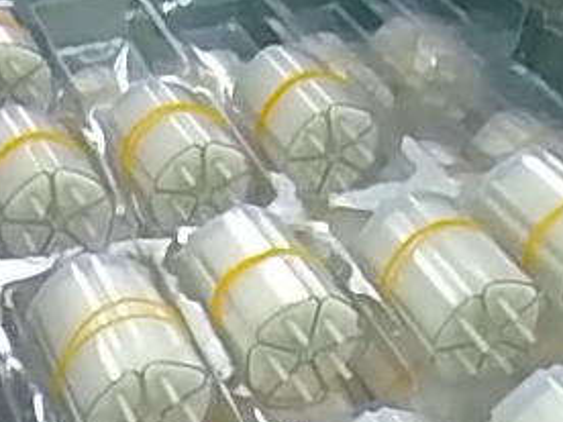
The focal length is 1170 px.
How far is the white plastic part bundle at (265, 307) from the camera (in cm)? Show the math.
Endpoints: (213, 217), (334, 395)
Actual size ~ 6.6 cm
Apparent size = sqrt((334 - 213)**2 + (395 - 217)**2) = 215 px
Distance from the camera = focal length * actual size / apparent size = 1170 * 6.6 / 215 = 35.9 cm
